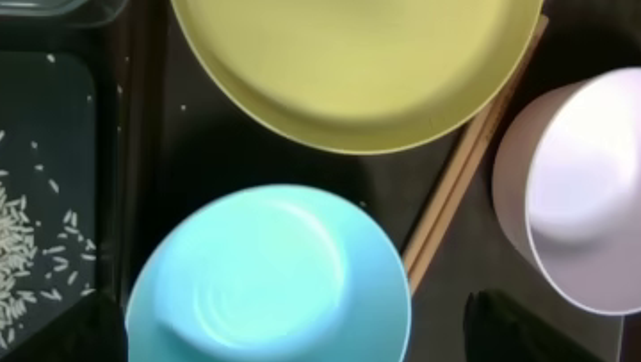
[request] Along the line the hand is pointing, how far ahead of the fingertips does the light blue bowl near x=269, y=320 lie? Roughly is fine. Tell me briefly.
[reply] About 14 centimetres.
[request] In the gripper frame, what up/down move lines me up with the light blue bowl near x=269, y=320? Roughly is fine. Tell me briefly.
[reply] It's 14 centimetres down.
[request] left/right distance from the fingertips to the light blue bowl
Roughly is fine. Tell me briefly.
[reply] Looks like 1 centimetre left.
